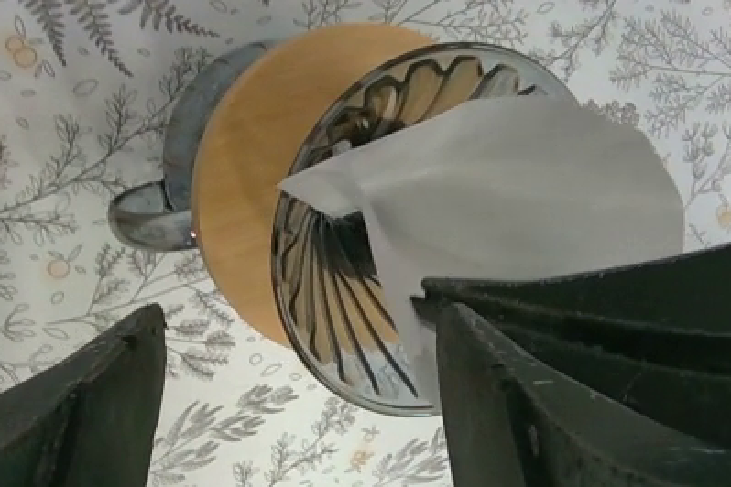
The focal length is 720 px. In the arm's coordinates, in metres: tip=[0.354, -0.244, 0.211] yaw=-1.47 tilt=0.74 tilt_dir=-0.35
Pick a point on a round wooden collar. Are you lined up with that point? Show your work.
Round wooden collar: at (262, 121)
Where the gripper would land if it went straight down: (145, 191)
Gap right in the picture ≈ 0.027 m
Gap up in the picture ≈ 0.035 m
Picture right, in the arm's axes = (cos(yaw), sin(yaw)) = (cos(-1.47), sin(-1.47)) = (0.101, -0.995)
Picture up, in the arm's axes = (-sin(yaw), cos(yaw)) = (0.995, 0.101)
Move = gap right × picture right + gap up × picture up = 0.027 × (0.101, -0.995) + 0.035 × (0.995, 0.101) = (0.038, -0.023) m
Goal = tip + move = (0.354, -0.244) + (0.038, -0.023) = (0.392, -0.267) m
Length of the move = √(0.038² + (-0.023)²) = 0.044 m
Lined up (within 0.02 m)? 0.044 ≥ 0.02, so no
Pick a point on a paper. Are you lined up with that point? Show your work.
Paper: at (513, 189)
Where the gripper would land if it went straight down: (145, 191)
Gap right in the picture ≈ 0.077 m
Gap up in the picture ≈ 0.019 m
Picture right, in the arm's axes = (cos(yaw), sin(yaw)) = (cos(-1.47), sin(-1.47)) = (0.101, -0.995)
Picture up, in the arm's axes = (-sin(yaw), cos(yaw)) = (0.995, 0.101)
Move = gap right × picture right + gap up × picture up = 0.077 × (0.101, -0.995) + 0.019 × (0.995, 0.101) = (0.027, -0.075) m
Goal = tip + move = (0.354, -0.244) + (0.027, -0.075) = (0.381, -0.319) m
Length of the move = √(0.027² + (-0.075)²) = 0.080 m
Lined up (within 0.02 m)? 0.080 ≥ 0.02, so no
